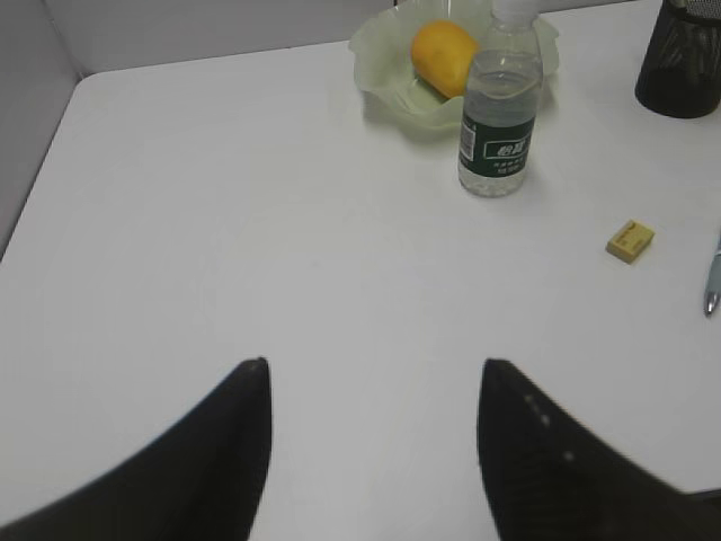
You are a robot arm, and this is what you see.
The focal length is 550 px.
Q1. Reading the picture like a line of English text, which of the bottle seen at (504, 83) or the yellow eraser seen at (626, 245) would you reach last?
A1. the yellow eraser

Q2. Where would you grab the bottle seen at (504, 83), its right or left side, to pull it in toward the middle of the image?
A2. left

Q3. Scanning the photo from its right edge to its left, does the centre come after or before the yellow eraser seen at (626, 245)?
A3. after

